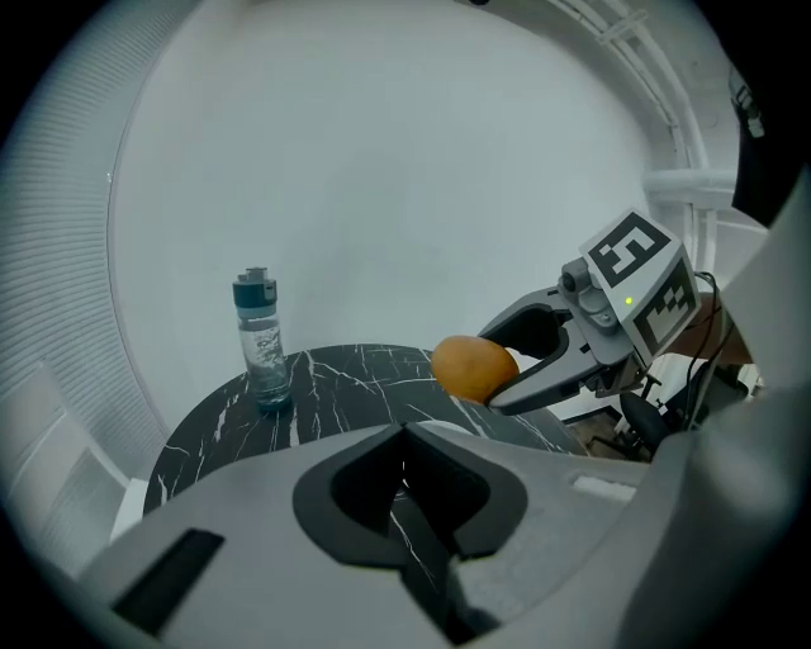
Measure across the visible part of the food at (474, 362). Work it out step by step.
Real size ~ 6.4 cm
Endpoints: (444, 388), (497, 344)
Apparent size = sqrt((497 - 444)**2 + (388 - 344)**2) = 69 px
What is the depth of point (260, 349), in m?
0.27
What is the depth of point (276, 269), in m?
0.55
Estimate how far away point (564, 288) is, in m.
0.14
